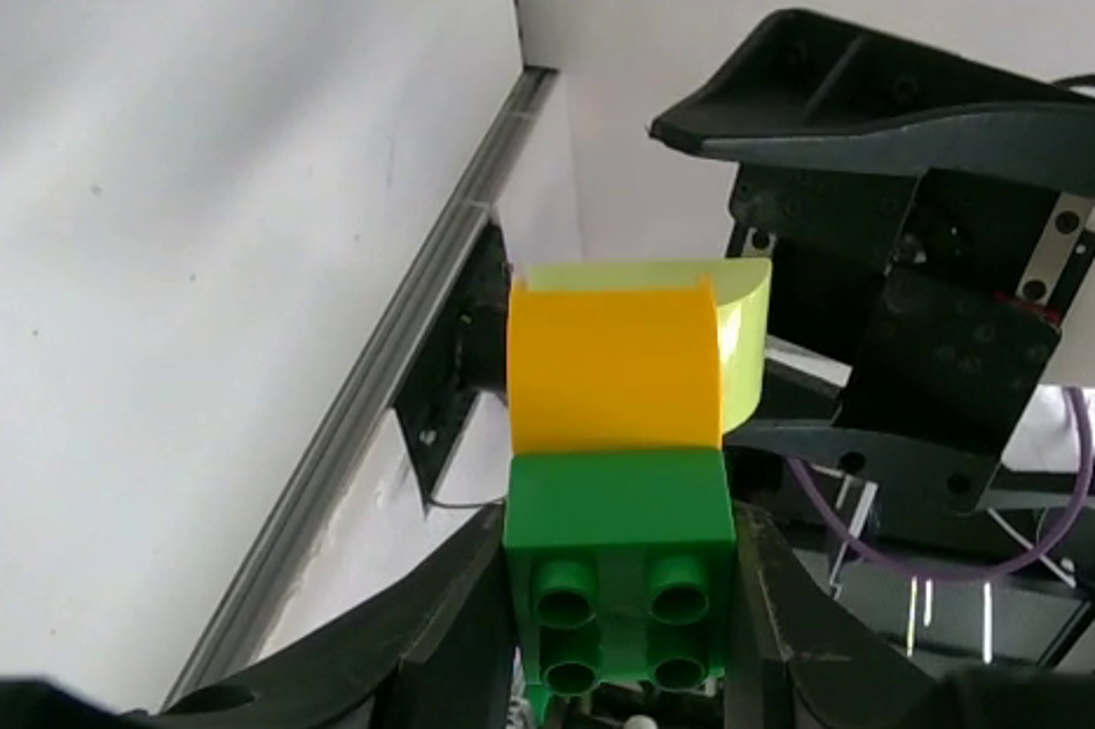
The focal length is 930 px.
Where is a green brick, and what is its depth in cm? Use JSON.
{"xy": [620, 540], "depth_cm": 12.5}
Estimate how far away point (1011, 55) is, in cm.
70.1
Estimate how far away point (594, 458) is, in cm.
13.9
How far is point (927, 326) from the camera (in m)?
0.266
